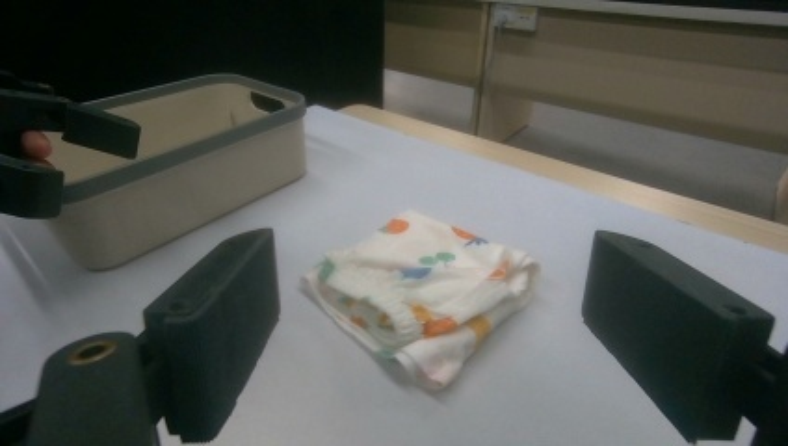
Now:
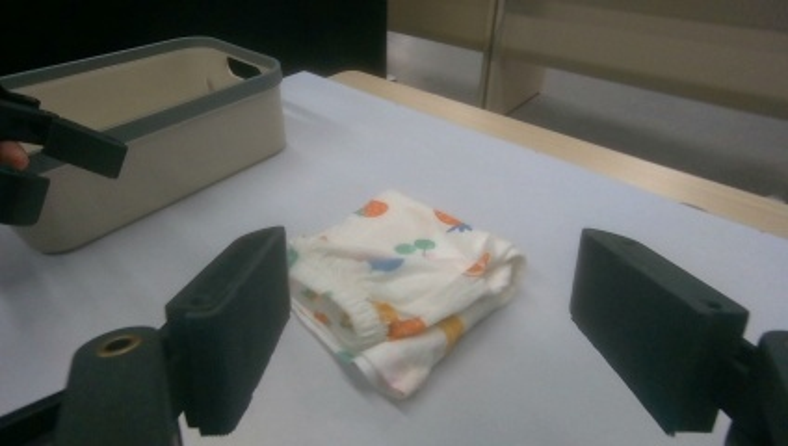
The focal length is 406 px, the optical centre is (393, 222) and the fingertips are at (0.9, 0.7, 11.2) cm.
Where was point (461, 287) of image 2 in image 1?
[486, 289]
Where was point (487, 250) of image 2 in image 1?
[506, 258]
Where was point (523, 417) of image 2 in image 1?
[548, 404]
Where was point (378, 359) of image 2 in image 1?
[416, 354]
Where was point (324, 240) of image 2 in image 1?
[355, 253]
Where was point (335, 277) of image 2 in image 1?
[371, 285]
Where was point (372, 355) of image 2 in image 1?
[411, 351]
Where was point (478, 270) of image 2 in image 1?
[500, 275]
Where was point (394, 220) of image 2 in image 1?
[416, 235]
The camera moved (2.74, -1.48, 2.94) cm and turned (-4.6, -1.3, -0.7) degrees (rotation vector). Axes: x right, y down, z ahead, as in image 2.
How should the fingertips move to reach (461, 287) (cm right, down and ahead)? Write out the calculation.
Same point in image 1: (486, 289)
Lens distortion: small
Without the rotation = (486, 289) rotated by (4.6, 1.3, 0.7) degrees = (494, 257)
Disparity in x = 494 − 461 = 33 px
Pixels from centre = 494 − 393 = 101 px
Depth = (focal length × move right − pixels from centre × move ahead) / disparity = (406 × 2.74 − 101 × 2.94) / 33 = (1112.44 − 296.94) / 33 = 815.5 / 33 = 24.7 cm
Right of the camera = (x − centre x) × depth / focal length = (461 − 393) × 24.7 / 406 = 4.1 cm
Down from the camera = (y − centre y) × depth / focal length = (287 − 222) × 24.7 / 406 = 4.0 cm
Offset = (right, down, depth) − fingertips = (4.1, 4.0, 24.7) − (0.9, 0.7, 11.2) = (3.2, 3.3, 13.5) cm
Between the fingers? no
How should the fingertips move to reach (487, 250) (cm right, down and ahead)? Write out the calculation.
Same point in image 1: (506, 258)
Lens distortion: small
Without the rotation = (506, 258) rotated by (4.6, 1.3, 0.7) degrees = (515, 227)
Disparity in x = 515 − 487 = 28 px
Pixels from centre = 515 − 393 = 122 px
Depth = (focal length × move right − pixels from centre × move ahead) / disparity = (406 × 2.74 − 122 × 2.94) / 28 = (1112.44 − 358.68) / 28 = 753.76 / 28 = 26.9 cm
Right of the camera = (x − centre x) × depth / focal length = (487 − 393) × 26.9 / 406 = 6.2 cm
Down from the camera = (y − centre y) × depth / focal length = (250 − 222) × 26.9 / 406 = 1.9 cm
Offset = (right, down, depth) − fingertips = (6.2, 1.9, 26.9) − (0.9, 0.7, 11.2) = (5.3, 1.2, 15.7) cm
Between the fingers? no
